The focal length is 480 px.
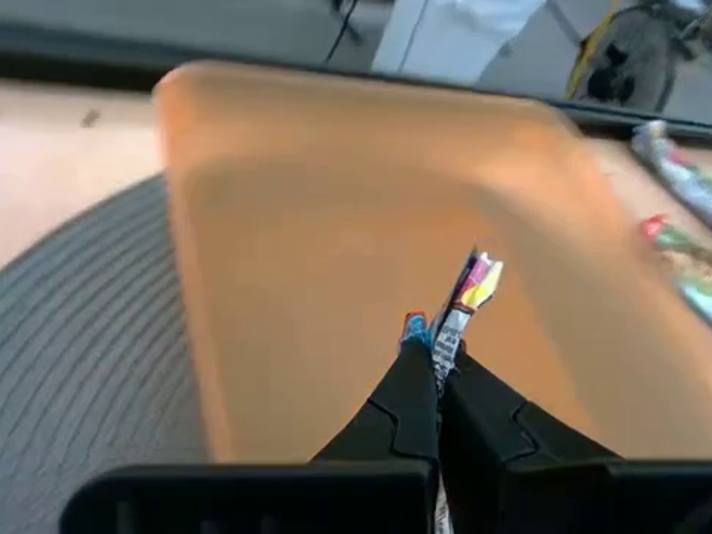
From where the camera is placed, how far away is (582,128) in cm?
37.4

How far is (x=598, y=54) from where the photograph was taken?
1.756 meters

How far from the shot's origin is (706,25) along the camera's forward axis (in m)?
2.941

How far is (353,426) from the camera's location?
0.068 m

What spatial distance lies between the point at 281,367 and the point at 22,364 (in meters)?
0.084

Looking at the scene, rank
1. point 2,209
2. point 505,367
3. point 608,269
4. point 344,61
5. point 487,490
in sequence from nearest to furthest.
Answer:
point 487,490
point 2,209
point 505,367
point 608,269
point 344,61

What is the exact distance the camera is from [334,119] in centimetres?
19.5

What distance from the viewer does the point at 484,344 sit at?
0.229 meters

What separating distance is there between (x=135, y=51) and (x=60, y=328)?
0.140 metres

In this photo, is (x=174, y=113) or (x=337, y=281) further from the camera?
(x=337, y=281)

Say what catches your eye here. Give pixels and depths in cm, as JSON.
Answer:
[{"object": "granola bar", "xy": [463, 303], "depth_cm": 10.4}]

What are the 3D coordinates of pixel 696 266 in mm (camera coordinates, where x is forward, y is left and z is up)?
(311, -231, 0)

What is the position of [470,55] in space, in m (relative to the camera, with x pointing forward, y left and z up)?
(1.416, -0.344, 0.629)

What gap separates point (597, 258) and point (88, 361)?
27.6 cm

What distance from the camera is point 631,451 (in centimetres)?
22.4

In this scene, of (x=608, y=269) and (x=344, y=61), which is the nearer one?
(x=608, y=269)

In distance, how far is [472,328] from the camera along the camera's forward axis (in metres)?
0.231
